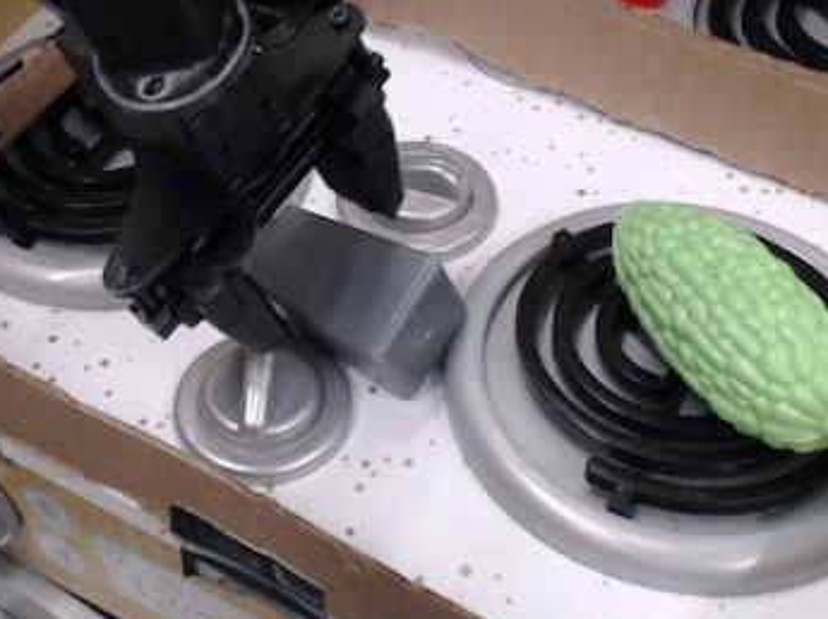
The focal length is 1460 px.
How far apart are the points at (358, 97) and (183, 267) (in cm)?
6.8
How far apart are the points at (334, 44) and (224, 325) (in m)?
0.082
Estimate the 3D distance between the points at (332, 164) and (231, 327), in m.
0.066
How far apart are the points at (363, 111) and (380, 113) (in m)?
0.007
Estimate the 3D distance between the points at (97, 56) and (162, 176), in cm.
4.5
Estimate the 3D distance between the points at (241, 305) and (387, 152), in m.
0.063
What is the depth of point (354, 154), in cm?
41.5
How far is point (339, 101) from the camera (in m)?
0.403
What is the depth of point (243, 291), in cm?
39.4
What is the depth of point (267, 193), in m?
0.400
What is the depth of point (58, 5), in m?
0.340
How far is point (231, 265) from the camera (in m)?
0.389
